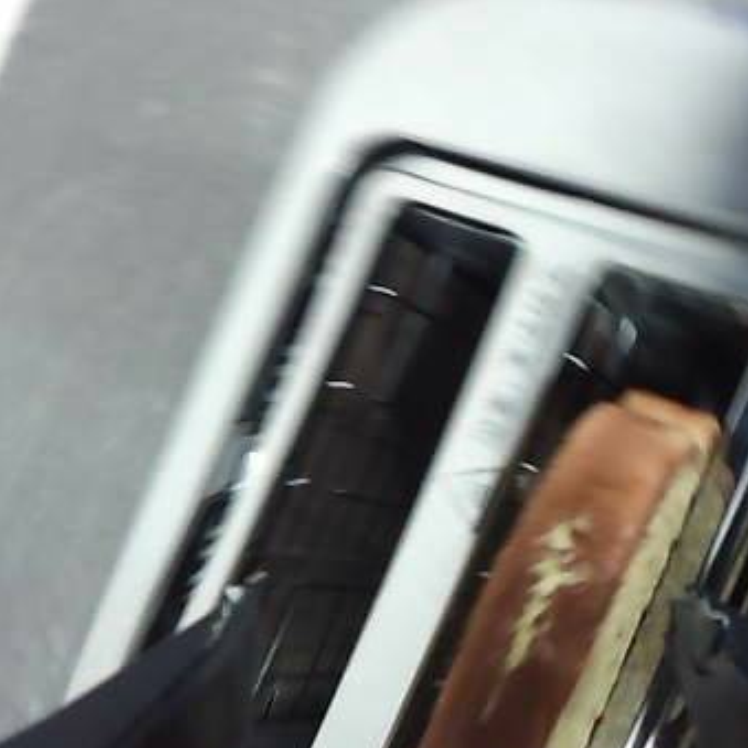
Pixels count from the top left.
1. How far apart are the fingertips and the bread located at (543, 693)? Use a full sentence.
The distance from the fingertips to the bread located at (543, 693) is 2.4 centimetres.
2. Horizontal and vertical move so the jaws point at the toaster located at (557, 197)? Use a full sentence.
Lining up the fingers on the toaster located at (557, 197) means moving them 1.9 centimetres right and 4.1 centimetres up.
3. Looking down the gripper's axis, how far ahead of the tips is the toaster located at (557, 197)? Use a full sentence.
The gripper's remaining advance to be level with the toaster located at (557, 197) is 10.2 centimetres.
